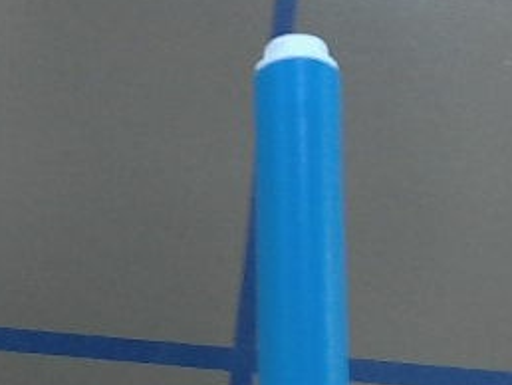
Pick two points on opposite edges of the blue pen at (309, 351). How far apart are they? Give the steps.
Physical size ≈ 1.6 cm
Opposite edges: (261, 353), (347, 351)
Size in pixels = √((347 - 261)² + (353 - 351)²) = 86 px
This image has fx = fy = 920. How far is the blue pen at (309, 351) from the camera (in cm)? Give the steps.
Depth = focal length × physical size / size in pixels = 920 × 1.6 / 86 = 17.1 cm
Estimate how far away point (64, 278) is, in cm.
40.2
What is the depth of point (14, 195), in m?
0.408
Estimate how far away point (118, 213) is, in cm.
40.4
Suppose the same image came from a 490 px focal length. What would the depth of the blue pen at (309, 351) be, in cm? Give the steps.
Depth = focal length × physical size / size in pixels = 490 × 1.6 / 86 = 9.1 cm
